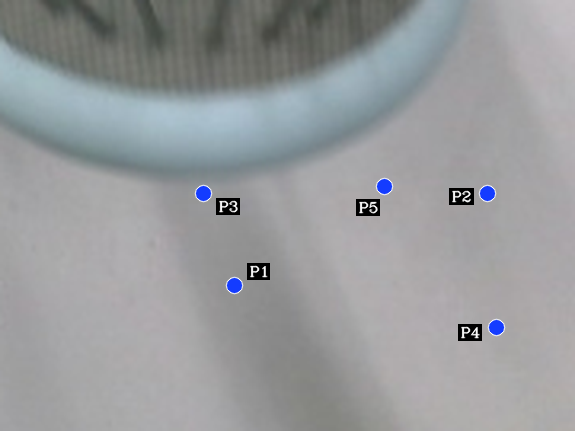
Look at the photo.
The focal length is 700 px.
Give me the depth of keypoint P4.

17.9 cm

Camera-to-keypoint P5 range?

18.0 cm

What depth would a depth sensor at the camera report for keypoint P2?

18.1 cm

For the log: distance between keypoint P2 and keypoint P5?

2.6 cm

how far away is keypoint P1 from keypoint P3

2.5 cm

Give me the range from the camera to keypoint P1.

17.9 cm

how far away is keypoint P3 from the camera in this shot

18.0 cm

